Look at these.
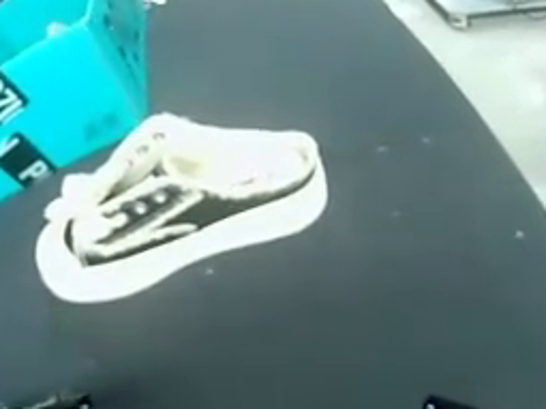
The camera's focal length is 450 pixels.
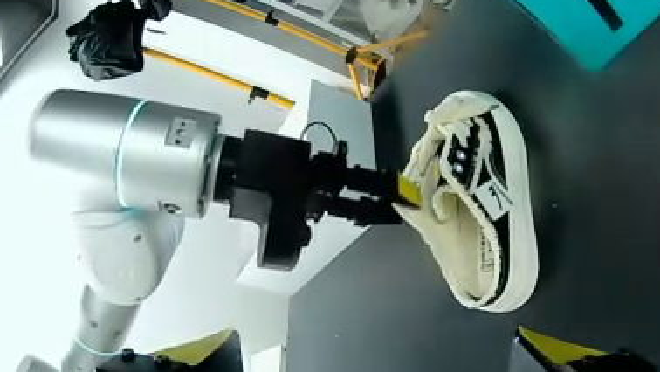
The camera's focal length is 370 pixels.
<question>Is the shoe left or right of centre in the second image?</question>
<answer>right</answer>
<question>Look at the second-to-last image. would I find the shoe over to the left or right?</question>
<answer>left</answer>
